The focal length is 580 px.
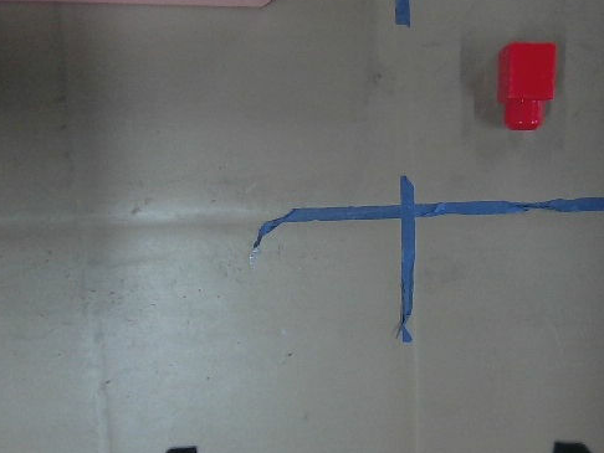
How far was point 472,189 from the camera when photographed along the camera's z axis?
42.9 centimetres

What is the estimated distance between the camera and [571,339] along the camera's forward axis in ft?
1.426

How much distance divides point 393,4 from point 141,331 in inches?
12.37

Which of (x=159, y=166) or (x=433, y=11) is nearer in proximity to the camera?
(x=433, y=11)

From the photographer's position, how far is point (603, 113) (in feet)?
1.365

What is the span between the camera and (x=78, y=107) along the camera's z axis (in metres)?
0.447

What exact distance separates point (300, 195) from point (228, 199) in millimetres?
55

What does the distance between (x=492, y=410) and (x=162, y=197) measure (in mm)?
307

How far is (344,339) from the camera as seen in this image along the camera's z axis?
1.473 feet

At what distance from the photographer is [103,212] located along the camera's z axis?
45.4 centimetres

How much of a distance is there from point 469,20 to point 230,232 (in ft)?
0.771

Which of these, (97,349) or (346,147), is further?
(97,349)

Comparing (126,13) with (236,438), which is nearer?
(126,13)

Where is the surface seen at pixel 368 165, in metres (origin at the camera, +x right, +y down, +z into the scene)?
(0.050, -0.046, 0.434)

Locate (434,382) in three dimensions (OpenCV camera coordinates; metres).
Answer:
(0.104, 0.123, 0.447)

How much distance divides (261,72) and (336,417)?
0.898ft

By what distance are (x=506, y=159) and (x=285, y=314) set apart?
205mm

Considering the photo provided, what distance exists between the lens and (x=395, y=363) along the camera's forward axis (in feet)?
1.469

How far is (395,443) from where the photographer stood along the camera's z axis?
454mm

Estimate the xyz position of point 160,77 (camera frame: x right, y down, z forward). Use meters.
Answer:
(-0.104, -0.111, 0.440)

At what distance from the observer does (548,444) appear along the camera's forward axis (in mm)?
445
